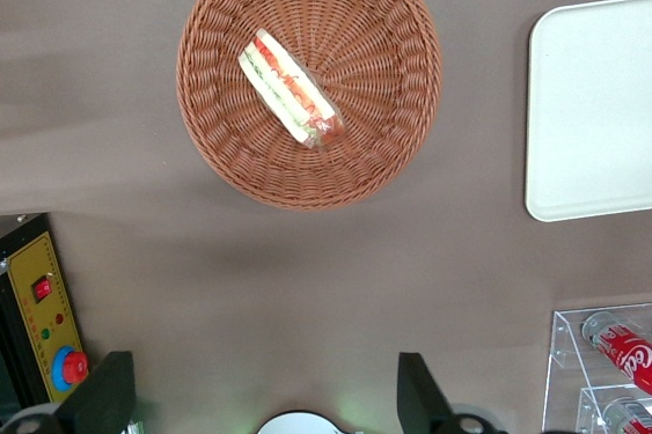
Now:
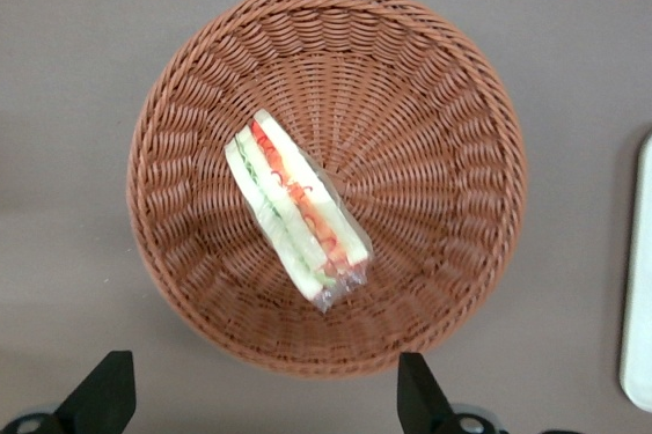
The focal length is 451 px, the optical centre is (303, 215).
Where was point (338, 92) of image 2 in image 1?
[312, 11]
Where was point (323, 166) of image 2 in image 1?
[306, 65]
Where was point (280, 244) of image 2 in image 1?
[281, 113]
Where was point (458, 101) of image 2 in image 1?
[394, 10]
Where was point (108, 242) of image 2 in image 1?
[163, 135]
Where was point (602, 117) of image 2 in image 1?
[502, 13]
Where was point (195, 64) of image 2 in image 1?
[213, 0]
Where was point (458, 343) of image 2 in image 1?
[411, 186]
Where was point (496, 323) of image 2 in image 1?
[437, 170]
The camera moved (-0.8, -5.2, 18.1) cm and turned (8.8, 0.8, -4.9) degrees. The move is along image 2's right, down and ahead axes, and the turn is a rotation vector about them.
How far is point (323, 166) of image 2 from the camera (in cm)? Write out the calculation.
In image 1: (306, 65)
Lens distortion: small
Without the rotation = (306, 65) rotated by (-8.8, -0.8, 4.9) degrees = (309, 139)
Parallax in y = 139 - 166 = -27 px
Pixels from centre = 139 - 215 = -76 px
Depth = (focal length * move down - pixels from centre * move ahead) / parallax = (451 * (-5.2) - (-76) * 18.1) / (-27) = (-2345.2 - (-1375.6)) / (-27) = -969.6 / (-27) = 35.9 cm
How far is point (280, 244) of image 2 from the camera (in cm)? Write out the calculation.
In image 1: (281, 113)
Lens distortion: small
Without the rotation = (281, 113) rotated by (-8.8, -0.8, 4.9) degrees = (281, 182)
Parallax in y = 182 - 244 = -62 px
Pixels from centre = 182 - 215 = -33 px
Depth = (focal length * move down - pixels from centre * move ahead) / parallax = (451 * (-5.2) - (-33) * 18.1) / (-62) = (-2345.2 - (-597.3)) / (-62) = -1747.9 / (-62) = 28.2 cm
